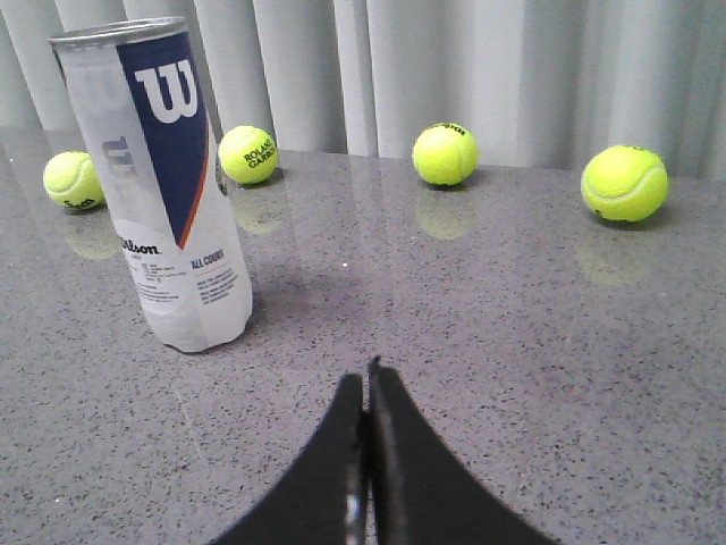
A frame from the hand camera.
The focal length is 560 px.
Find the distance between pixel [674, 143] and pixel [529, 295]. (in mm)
296

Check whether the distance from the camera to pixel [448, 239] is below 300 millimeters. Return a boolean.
false

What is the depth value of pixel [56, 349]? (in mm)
407

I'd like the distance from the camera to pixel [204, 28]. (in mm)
746

